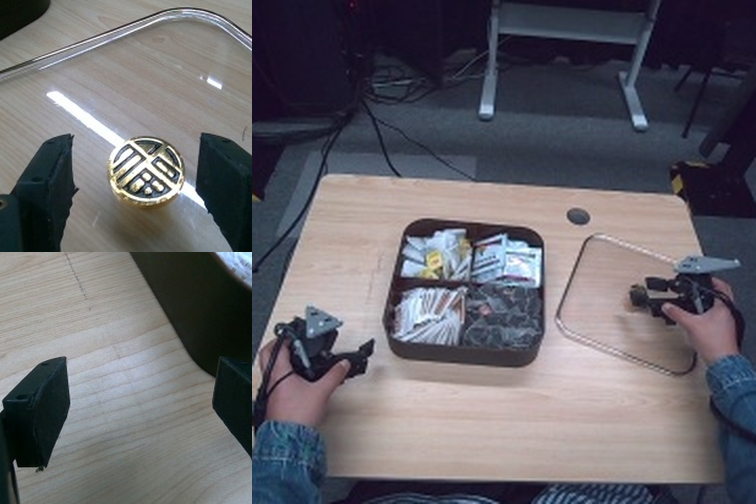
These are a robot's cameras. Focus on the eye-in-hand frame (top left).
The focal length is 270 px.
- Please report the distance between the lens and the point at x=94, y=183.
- The depth is 0.141 m.
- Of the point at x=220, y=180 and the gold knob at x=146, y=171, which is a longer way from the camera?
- That would be the gold knob at x=146, y=171.
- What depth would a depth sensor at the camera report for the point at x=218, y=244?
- Roughly 0.121 m.
